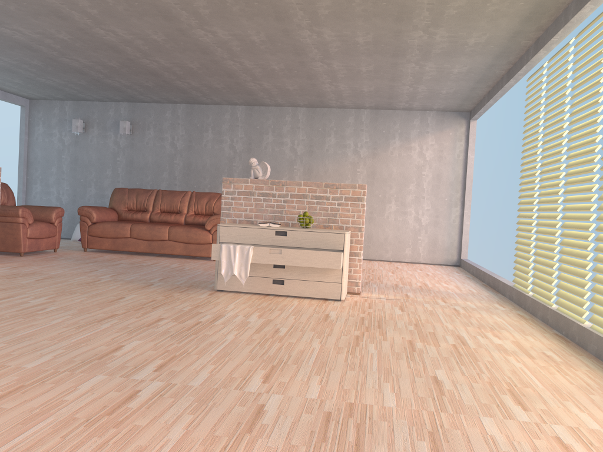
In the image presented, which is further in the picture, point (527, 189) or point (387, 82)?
point (387, 82)

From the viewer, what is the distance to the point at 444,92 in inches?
278

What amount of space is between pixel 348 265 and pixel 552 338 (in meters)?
1.94

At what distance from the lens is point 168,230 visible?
7257 mm

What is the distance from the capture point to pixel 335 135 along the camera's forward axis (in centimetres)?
862

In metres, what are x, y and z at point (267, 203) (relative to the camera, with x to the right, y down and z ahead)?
(-0.34, -0.22, 5.09)

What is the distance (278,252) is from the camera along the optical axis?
4420mm

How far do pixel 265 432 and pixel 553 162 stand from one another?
343 centimetres

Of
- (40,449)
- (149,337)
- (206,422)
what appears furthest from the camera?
(149,337)

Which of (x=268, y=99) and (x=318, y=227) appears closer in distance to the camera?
(x=318, y=227)

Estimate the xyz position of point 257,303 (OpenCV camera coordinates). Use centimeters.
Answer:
(-36, 63, 424)

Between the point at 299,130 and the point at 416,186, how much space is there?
7.02 feet

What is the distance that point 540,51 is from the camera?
4.72 meters

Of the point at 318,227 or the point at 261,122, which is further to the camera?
the point at 261,122

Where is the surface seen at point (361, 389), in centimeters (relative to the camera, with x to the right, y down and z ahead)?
(27, 73, 234)

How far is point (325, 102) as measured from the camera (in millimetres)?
8188

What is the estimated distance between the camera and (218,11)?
4.55 metres

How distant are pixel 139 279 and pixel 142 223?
2359 millimetres

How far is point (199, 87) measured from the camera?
761 centimetres

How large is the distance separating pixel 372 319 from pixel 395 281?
229cm

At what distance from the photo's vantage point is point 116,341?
2.91 meters

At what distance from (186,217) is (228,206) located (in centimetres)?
288

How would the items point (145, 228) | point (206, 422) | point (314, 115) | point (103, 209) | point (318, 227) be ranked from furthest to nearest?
point (314, 115), point (103, 209), point (145, 228), point (318, 227), point (206, 422)
